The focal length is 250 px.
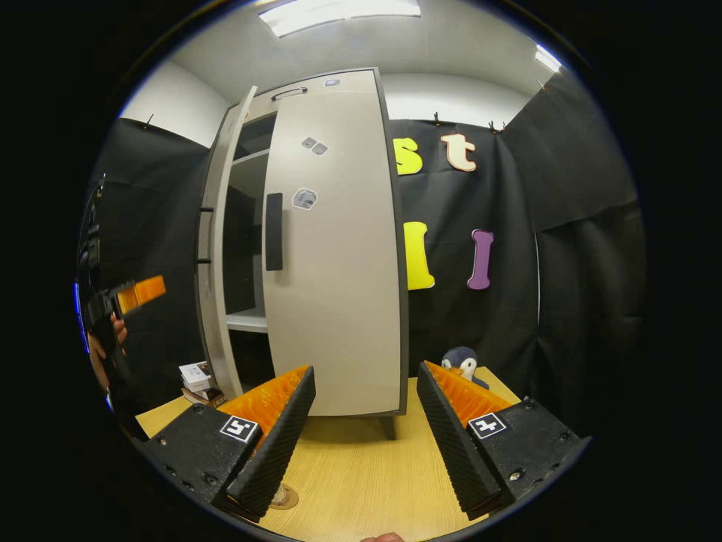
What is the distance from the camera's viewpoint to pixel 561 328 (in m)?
0.86

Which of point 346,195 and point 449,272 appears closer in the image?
point 346,195

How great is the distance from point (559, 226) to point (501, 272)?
0.42m

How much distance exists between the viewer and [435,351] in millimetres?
1029

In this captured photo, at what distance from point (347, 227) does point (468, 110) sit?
160.7cm

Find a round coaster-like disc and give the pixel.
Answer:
(284, 497)

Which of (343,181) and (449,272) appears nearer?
(343,181)

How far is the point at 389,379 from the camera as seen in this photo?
40.9 cm

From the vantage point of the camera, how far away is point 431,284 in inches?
38.43

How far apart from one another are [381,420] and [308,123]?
86.2cm

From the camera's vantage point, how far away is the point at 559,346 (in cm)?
85.3

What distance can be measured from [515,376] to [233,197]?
1.70 m

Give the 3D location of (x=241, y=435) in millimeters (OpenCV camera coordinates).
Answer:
(-43, 67, 59)

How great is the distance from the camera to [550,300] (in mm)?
956

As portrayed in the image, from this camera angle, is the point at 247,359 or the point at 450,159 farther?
the point at 450,159

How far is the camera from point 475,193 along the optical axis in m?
1.05

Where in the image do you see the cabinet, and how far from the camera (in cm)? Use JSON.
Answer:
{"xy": [329, 248], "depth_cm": 41.4}

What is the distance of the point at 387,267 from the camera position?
418mm

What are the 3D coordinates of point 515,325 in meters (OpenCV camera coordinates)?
(0.814, 0.320, 1.039)

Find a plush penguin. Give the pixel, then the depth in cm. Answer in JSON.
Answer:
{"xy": [462, 363], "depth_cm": 53.3}
